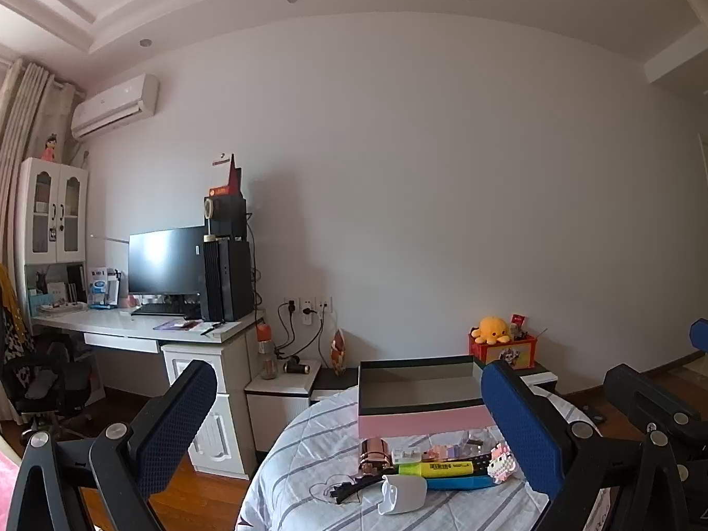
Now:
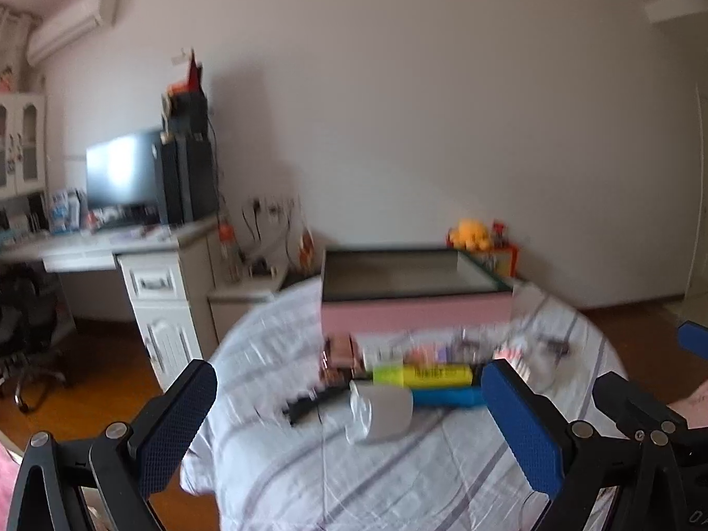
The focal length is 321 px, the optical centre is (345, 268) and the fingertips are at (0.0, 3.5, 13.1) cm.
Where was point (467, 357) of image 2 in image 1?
[472, 454]
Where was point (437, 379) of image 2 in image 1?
[446, 471]
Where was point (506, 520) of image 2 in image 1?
out of view
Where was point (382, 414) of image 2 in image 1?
[404, 494]
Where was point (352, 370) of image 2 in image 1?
[383, 464]
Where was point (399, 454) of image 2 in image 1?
[416, 522]
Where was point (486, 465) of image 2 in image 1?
[478, 528]
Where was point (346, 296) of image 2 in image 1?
[378, 408]
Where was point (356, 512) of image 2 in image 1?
out of view
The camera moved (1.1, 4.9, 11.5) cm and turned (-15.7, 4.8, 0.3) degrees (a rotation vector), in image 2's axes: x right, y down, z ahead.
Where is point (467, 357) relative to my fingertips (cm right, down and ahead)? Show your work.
In image 1: (472, 454)
Lens distortion: too large to triangulate
Depth ≈ 32.5 cm
Right of the camera ≈ 13.4 cm
Down from the camera ≈ 9.8 cm
From the fingertips = (right, down, depth) - fingertips = (13.4, 9.8, 32.5) - (0.0, 3.5, 13.1) = (13.4, 6.3, 19.4) cm
Would the fingertips close on that exact spot? no
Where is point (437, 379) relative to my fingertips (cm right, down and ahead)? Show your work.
In image 1: (446, 471)
Lens distortion: too large to triangulate
Depth ≈ 27.9 cm
Right of the camera ≈ 8.6 cm
Down from the camera ≈ 10.4 cm
From the fingertips = (right, down, depth) - fingertips = (8.6, 10.4, 27.9) - (0.0, 3.5, 13.1) = (8.6, 6.9, 14.8) cm
Would the fingertips close on that exact spot? no
